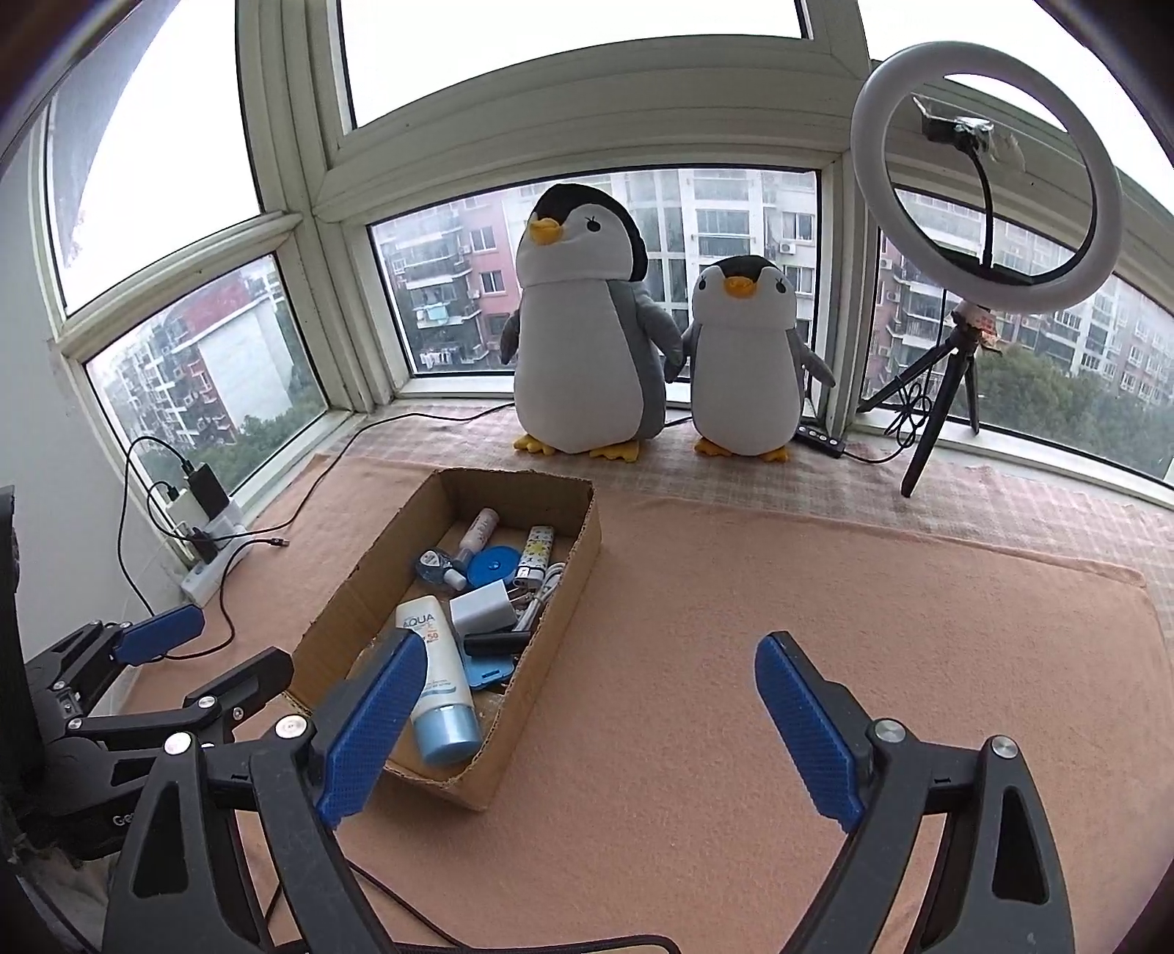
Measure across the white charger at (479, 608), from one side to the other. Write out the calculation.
Real span: about 3.5 cm
Opposite edges: (473, 590), (489, 633)
Span in pixels = sqrt((489 - 473)^2 + (633 - 590)^2) = 46 px
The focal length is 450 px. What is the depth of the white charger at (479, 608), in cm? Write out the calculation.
Distance from the camera = focal length * real span / span in pixels = 450 * 3.5 / 46 = 34.2 cm
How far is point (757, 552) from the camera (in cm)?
37.0
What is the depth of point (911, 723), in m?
0.228
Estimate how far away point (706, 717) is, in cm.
27.0
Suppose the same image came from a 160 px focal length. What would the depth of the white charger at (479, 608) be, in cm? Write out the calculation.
Distance from the camera = focal length * real span / span in pixels = 160 * 3.5 / 46 = 12.2 cm
